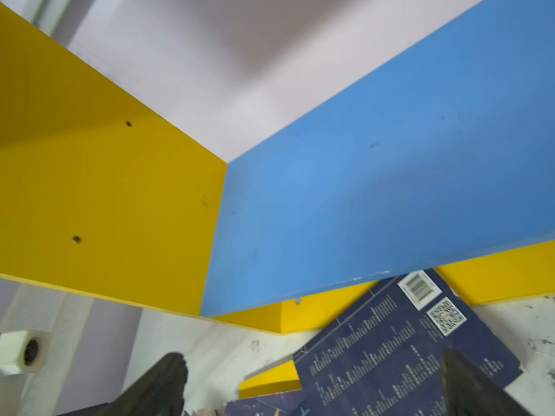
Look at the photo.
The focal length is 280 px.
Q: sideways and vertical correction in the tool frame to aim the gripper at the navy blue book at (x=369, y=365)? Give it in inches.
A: right 2.5 / down 6.8
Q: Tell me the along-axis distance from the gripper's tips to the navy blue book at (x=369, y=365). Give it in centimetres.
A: 12.0
